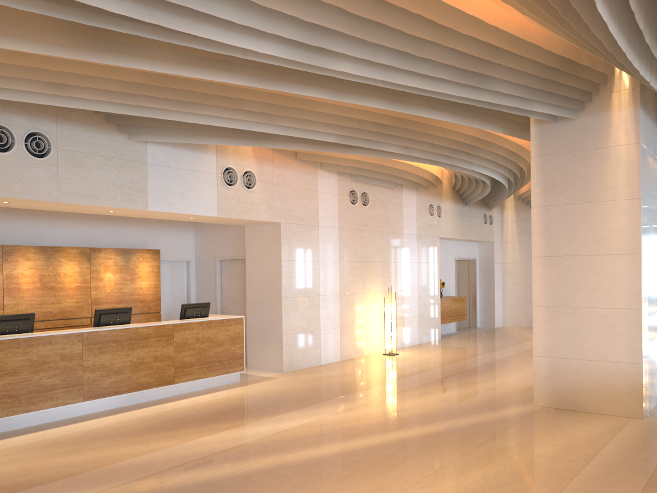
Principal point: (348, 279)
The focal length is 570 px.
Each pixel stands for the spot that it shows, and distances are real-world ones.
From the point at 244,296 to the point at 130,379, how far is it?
3.57 meters

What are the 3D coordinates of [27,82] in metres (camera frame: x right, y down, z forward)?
(-3.21, -1.97, 5.71)

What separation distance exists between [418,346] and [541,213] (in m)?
6.46

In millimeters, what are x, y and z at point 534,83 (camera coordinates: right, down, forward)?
(2005, -2101, 6115)

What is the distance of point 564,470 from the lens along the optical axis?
4844 mm

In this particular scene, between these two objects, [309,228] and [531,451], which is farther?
[309,228]

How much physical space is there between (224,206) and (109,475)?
4.83m

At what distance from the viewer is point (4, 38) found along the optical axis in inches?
175

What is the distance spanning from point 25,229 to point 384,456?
6.97 m

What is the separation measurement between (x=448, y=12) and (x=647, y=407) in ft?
16.1

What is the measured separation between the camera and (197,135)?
7.66 meters

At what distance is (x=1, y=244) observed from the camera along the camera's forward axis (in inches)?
328

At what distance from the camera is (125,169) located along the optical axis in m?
7.47

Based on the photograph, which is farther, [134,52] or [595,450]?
[595,450]

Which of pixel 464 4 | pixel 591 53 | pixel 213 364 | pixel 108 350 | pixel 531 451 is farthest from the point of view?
pixel 213 364

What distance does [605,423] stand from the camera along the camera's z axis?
6.28 meters

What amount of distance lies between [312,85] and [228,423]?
3832 millimetres

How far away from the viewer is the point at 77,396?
6.95 metres

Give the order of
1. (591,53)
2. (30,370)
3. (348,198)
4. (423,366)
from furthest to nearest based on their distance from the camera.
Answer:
(348,198) → (423,366) → (30,370) → (591,53)

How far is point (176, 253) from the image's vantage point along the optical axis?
441 inches

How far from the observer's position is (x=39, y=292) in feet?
28.7

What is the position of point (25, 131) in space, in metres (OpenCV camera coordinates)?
(-3.68, -1.69, 6.48)

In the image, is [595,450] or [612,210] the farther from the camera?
[612,210]
